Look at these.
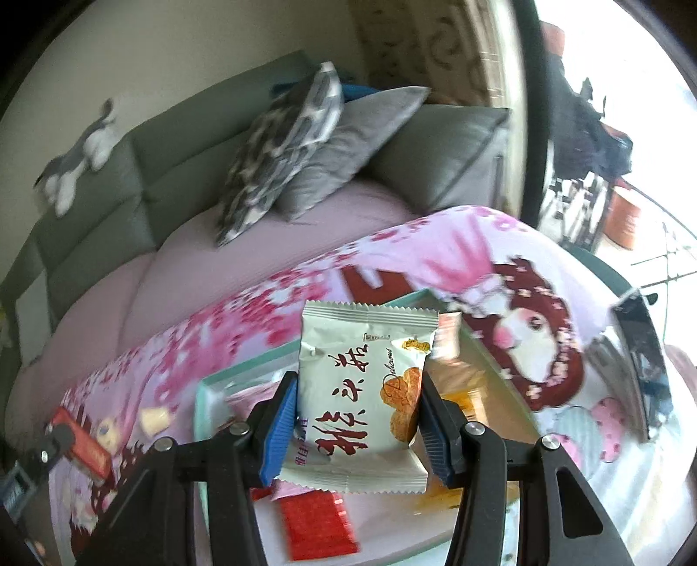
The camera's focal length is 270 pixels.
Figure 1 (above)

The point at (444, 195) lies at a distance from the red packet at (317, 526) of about 53.3cm.
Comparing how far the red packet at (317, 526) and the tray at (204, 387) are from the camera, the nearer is the red packet.
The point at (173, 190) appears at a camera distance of 74.0cm.
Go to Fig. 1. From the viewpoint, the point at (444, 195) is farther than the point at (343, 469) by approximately 36.3cm.
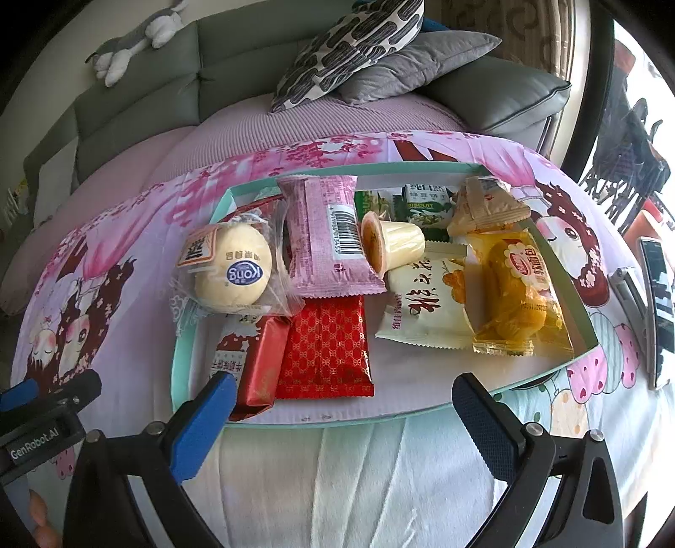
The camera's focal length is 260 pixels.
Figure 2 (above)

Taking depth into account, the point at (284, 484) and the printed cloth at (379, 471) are 5.6cm apart.
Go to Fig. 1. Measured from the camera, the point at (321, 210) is 51.6cm away.
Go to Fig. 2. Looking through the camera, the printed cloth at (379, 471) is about 12.3cm away.
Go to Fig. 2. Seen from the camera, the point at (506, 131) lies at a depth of 37.1cm.
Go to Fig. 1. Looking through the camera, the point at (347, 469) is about 9.5cm away.
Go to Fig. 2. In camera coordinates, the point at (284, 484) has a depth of 12.1cm.
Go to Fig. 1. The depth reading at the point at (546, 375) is 21.6cm.
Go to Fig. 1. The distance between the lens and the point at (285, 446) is 8.9cm.
